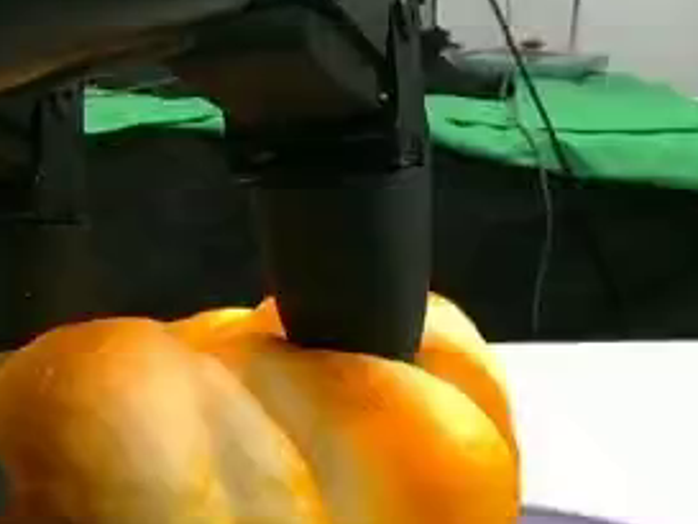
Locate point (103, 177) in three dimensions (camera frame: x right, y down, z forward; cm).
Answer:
(-17.9, -6.2, 72.5)

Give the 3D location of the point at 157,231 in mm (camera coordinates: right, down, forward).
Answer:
(-142, -23, 736)

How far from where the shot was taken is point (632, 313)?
2.671 ft

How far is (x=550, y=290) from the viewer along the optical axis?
0.80 meters

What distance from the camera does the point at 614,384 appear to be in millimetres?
503

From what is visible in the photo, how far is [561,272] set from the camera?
0.80 metres

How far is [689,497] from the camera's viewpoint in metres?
0.38

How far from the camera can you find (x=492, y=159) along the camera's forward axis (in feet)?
2.53

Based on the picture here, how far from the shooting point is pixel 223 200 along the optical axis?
744 millimetres

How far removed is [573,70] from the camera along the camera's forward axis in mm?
1528

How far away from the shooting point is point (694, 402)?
1.585ft

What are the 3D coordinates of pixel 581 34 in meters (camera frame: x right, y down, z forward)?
(0.484, -0.480, 2.162)
